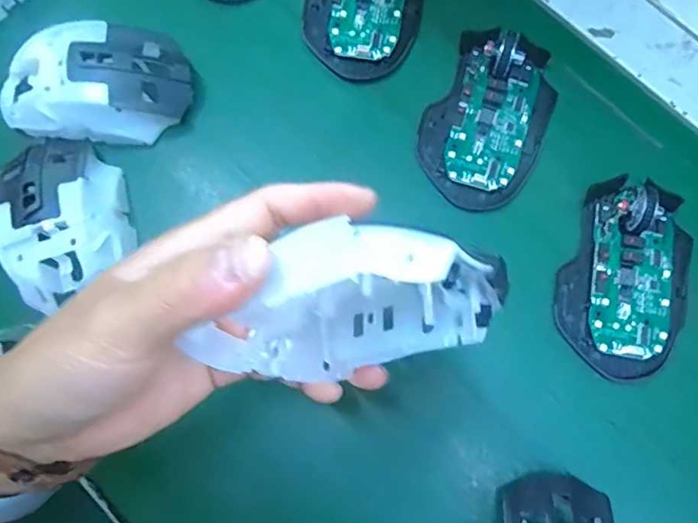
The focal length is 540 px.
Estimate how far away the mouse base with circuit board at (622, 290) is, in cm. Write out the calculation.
Edge pixels: (622, 174), (622, 382)
Actual size ≈ 12.1 cm
Size in pixels = 382 - 174 = 208 px
Depth = focal length * actual size / size in pixels = 540 * 12.1 / 208 = 31.4 cm
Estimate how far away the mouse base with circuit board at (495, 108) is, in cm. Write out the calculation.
Edge pixels: (526, 37), (446, 200)
Actual size ≈ 11.1 cm
Size in pixels = sqrt((526 - 446)^2 + (200 - 37)^2) = 182 px
Depth = focal length * actual size / size in pixels = 540 * 11.1 / 182 = 32.9 cm
